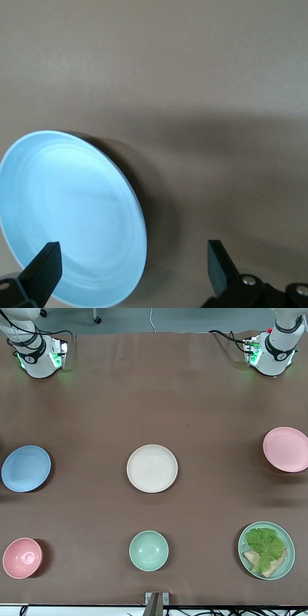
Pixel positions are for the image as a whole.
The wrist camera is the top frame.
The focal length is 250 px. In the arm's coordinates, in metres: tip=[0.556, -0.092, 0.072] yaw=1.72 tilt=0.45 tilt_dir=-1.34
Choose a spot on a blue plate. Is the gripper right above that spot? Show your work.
Blue plate: at (68, 219)
Where the gripper would land: (176, 204)
Error right in the image ≈ -0.129 m
Error up in the image ≈ -0.033 m
Image right, in the arm's axes = (cos(yaw), sin(yaw)) = (cos(1.72), sin(1.72)) = (-0.149, 0.989)
Image up, in the arm's axes = (-sin(yaw), cos(yaw)) = (-0.989, -0.149)
Move = error right * image right + error up * image up = -0.129 * (-0.149, 0.989) + (-0.033) * (-0.989, -0.149) = (0.052, -0.123) m
Goal = tip + move = (0.556, -0.092) + (0.052, -0.123) = (0.608, -0.215) m
Length of the move = sqrt(0.052^2 + (-0.123)^2) = 0.134 m
Lined up (within 0.02 m)? 0.134 >= 0.02, so no
